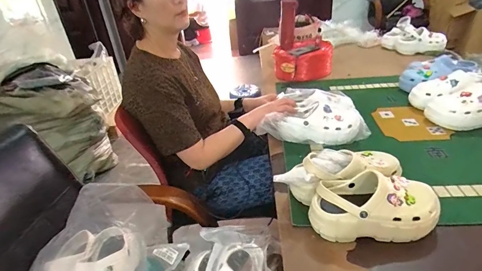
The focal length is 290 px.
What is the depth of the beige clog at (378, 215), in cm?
63.0
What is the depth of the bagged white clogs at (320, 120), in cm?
97.2
